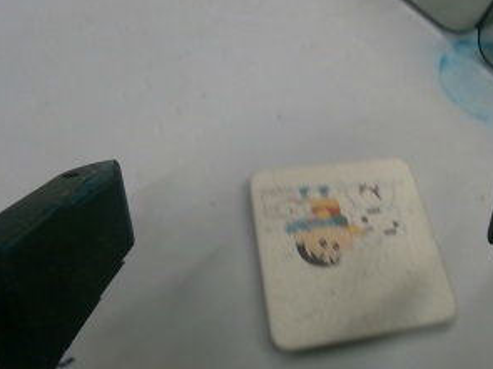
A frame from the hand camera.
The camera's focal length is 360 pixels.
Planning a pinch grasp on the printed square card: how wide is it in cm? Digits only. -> 5.9
